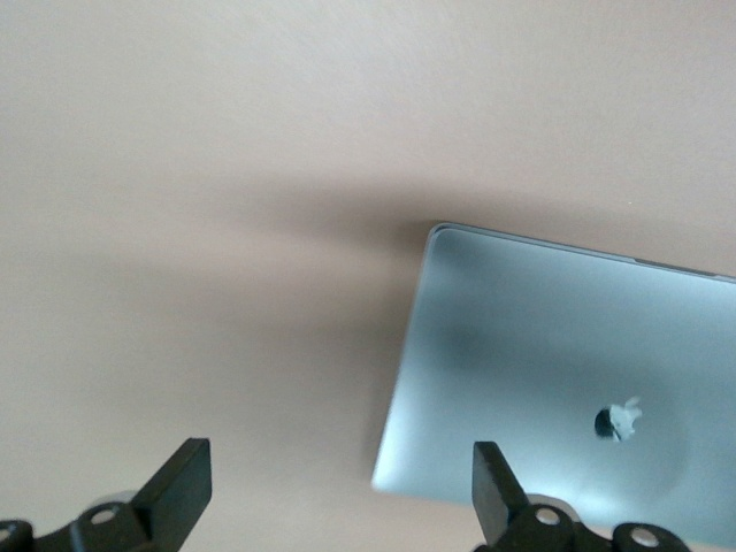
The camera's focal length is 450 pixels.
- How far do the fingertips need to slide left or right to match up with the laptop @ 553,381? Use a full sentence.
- Taken left-right from the claw, the laptop @ 553,381 is located 132 millimeters to the right.
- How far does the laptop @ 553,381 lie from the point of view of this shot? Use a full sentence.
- The scene depth at the laptop @ 553,381 is 298 millimeters.
